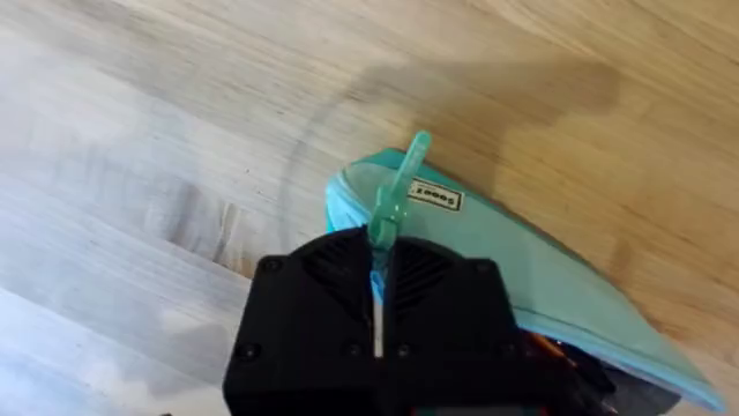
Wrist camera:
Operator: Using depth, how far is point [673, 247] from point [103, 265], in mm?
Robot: About 395 millimetres apart.
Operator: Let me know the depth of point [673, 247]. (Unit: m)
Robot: 0.276 metres, roughly.
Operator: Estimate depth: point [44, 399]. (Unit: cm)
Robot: Roughly 33.0 centimetres.
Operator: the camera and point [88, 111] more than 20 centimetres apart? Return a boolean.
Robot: true
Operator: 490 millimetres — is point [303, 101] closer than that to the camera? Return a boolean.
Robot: true
